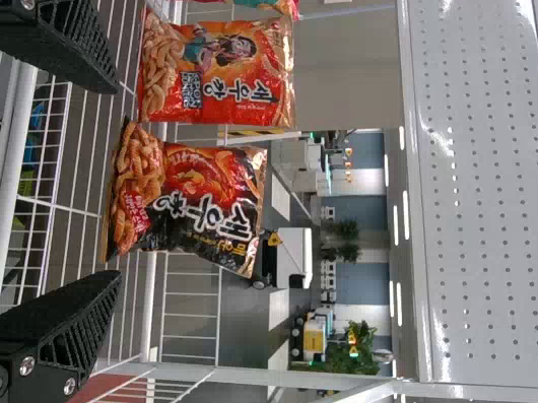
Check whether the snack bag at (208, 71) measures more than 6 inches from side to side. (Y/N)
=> Y.
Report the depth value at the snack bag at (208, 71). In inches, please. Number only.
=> 20.8
